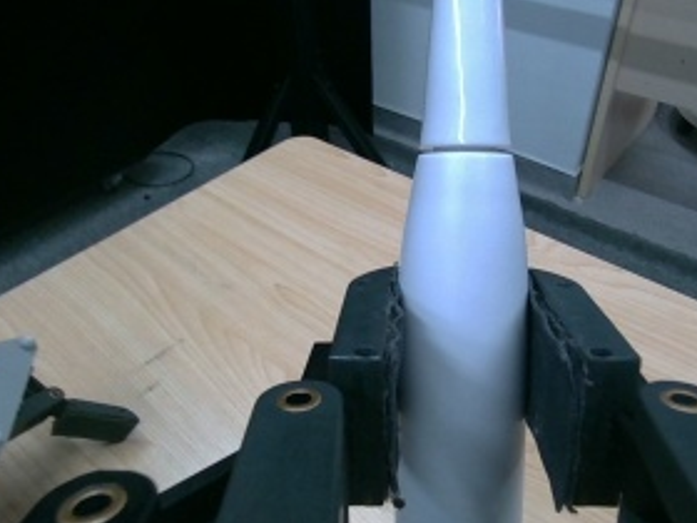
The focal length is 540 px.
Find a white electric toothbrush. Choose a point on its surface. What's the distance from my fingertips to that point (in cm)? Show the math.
Where the fingertips would meet: pixel (457, 310), depth ≈ 11.2 cm
White electric toothbrush: pixel (464, 272), depth ≈ 8.9 cm
Ahead = object depth − fingertip depth = 8.9 − 11.2 = -2.3 cm
Right of the fingertips ≈ -0.1 cm
Down from the fingertips ≈ -0.7 cm
Distance = √(ahead² + right² + down²) = √((-2.3)² + (-0.1)² + (-0.7)²) = 2.4 cm
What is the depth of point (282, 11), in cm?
143.2
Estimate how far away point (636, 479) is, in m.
0.071
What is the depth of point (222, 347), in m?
0.378
